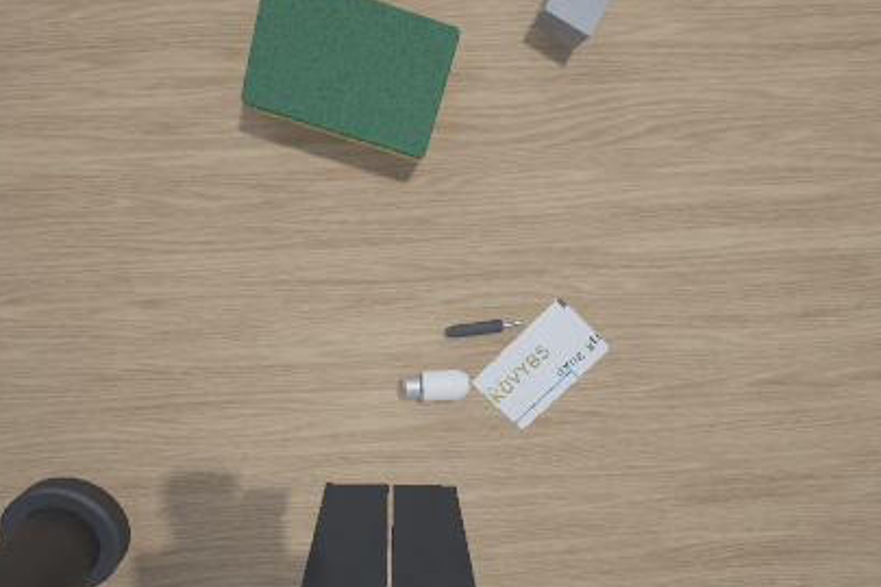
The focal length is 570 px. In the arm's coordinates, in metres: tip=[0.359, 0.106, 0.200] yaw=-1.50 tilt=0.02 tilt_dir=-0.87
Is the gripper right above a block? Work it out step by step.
Block: at (575, 3)
Where the gripper would land: (388, 284)
Error right in the picture ≈ 0.102 m
Error up in the picture ≈ 0.164 m
Picture right, in the arm's axes = (cos(yaw), sin(yaw)) = (cos(-1.50), sin(-1.50)) = (0.071, -0.997)
Picture up, in the arm's axes = (-sin(yaw), cos(yaw)) = (0.997, 0.071)
Move = error right × picture right + error up × picture up = 0.102 × (0.071, -0.997) + 0.164 × (0.997, 0.071) = (0.171, -0.090) m
New position = tip + move = (0.359, 0.106) + (0.171, -0.090) = (0.530, 0.016) m
Distance to move = √(0.171² + (-0.090)²) = 0.193 m
Lined up (within 0.02 m)? 0.193 ≥ 0.02, so no
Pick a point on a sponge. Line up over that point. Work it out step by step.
Sponge: at (346, 64)
Where the gripper would land: (388, 284)
Error right in the picture ≈ -0.026 m
Error up in the picture ≈ 0.129 m
Picture right, in the arm's axes = (cos(yaw), sin(yaw)) = (cos(-1.50), sin(-1.50)) = (0.071, -0.997)
Picture up, in the arm's axes = (-sin(yaw), cos(yaw)) = (0.997, 0.071)
Move = error right × picture right + error up × picture up = -0.026 × (0.071, -0.997) + 0.129 × (0.997, 0.071) = (0.127, 0.035) m
New position = tip + move = (0.359, 0.106) + (0.127, 0.035) = (0.486, 0.141) m
Distance to move = √(0.127² + 0.035²) = 0.132 m
Already lined up (within 0.02 m)? 0.132 ≥ 0.02, so no
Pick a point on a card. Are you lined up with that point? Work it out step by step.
Card: at (540, 364)
Where the gripper would land: (388, 284)
Error right in the picture ≈ 0.110 m
Error up in the picture ≈ -0.055 m
Picture right, in the arm's axes = (cos(yaw), sin(yaw)) = (cos(-1.50), sin(-1.50)) = (0.071, -0.997)
Picture up, in the arm's axes = (-sin(yaw), cos(yaw)) = (0.997, 0.071)
Move = error right × picture right + error up × picture up = 0.110 × (0.071, -0.997) + (-0.055) × (0.997, 0.071) = (-0.047, -0.114) m
New position = tip + move = (0.359, 0.106) + (-0.047, -0.114) = (0.312, -0.008) m
Distance to move = √((-0.047)² + (-0.114)²) = 0.123 m
Lined up (within 0.02 m)? 0.123 ≥ 0.02, so no
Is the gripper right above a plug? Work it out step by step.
Plug: at (479, 327)
Where the gripper would land: (388, 284)
Error right in the picture ≈ 0.063 m
Error up in the picture ≈ -0.027 m
Picture right, in the arm's axes = (cos(yaw), sin(yaw)) = (cos(-1.50), sin(-1.50)) = (0.071, -0.997)
Picture up, in the arm's axes = (-sin(yaw), cos(yaw)) = (0.997, 0.071)
Move = error right × picture right + error up × picture up = 0.063 × (0.071, -0.997) + (-0.027) × (0.997, 0.071) = (-0.022, -0.065) m
New position = tip + move = (0.359, 0.106) + (-0.022, -0.065) = (0.337, 0.041) m
Distance to move = √((-0.022)² + (-0.065)²) = 0.069 m
Lined up (within 0.02 m)? 0.069 ≥ 0.02, so no
